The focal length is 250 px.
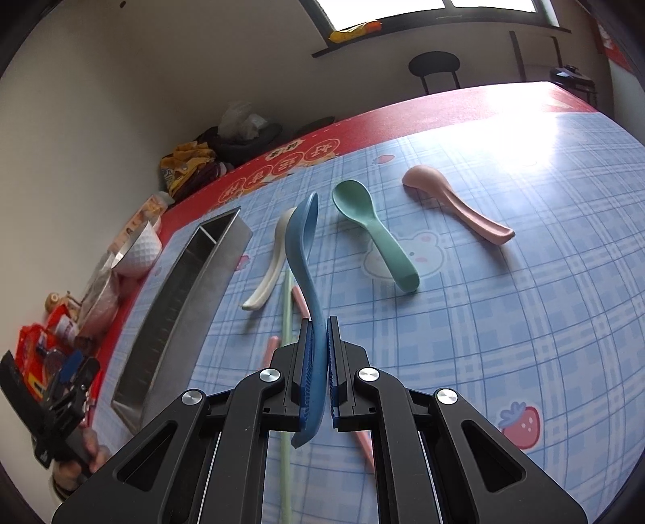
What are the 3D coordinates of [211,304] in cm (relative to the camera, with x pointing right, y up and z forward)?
(-11.3, -3.8, 24.5)

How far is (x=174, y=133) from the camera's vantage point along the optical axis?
0.997m

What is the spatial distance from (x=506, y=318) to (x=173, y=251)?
0.528 meters

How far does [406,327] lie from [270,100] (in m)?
1.281

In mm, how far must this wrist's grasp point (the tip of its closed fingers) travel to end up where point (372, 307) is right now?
56

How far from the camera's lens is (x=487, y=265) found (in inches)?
5.71

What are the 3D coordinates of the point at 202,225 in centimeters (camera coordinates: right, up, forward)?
(-16.8, 6.2, 33.3)

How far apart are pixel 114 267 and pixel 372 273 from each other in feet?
1.743

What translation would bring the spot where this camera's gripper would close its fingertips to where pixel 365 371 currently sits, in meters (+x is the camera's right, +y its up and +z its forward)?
(0.015, 0.002, -0.052)

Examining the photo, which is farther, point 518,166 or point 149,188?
point 149,188

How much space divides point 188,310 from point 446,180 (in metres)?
0.271

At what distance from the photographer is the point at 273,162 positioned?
0.491 metres

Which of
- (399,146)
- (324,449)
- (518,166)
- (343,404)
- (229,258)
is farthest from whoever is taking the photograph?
(399,146)

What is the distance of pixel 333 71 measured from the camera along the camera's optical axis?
2.939 ft

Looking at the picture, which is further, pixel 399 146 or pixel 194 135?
pixel 194 135

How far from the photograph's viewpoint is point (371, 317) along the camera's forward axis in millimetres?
166

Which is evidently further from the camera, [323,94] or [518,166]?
[323,94]

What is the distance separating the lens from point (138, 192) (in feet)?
2.662

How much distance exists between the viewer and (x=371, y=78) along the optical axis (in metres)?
0.897

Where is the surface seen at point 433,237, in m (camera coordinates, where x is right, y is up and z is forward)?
(0.092, 0.024, 0.183)

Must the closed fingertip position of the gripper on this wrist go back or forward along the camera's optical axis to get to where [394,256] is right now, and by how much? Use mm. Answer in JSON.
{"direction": "forward", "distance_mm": 39}

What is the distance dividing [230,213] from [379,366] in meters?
0.255

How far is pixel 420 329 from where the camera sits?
144 millimetres

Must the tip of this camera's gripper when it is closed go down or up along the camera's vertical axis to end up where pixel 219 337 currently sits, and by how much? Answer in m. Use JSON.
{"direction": "down", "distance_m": 0.032}

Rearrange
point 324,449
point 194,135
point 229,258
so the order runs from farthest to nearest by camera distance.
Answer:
point 194,135
point 229,258
point 324,449

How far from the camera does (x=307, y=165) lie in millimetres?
392

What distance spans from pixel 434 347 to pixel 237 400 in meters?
0.116
